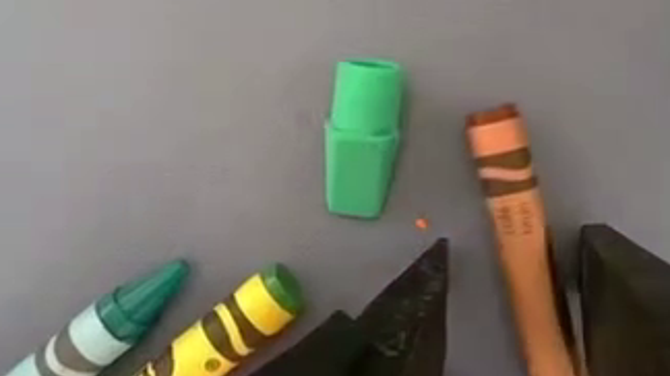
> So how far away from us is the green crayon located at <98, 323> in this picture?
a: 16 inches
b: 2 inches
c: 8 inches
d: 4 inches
d
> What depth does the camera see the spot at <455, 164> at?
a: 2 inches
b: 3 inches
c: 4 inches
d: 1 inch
c
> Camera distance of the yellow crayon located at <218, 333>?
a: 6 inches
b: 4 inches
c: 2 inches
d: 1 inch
b
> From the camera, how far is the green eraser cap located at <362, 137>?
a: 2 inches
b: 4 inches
b
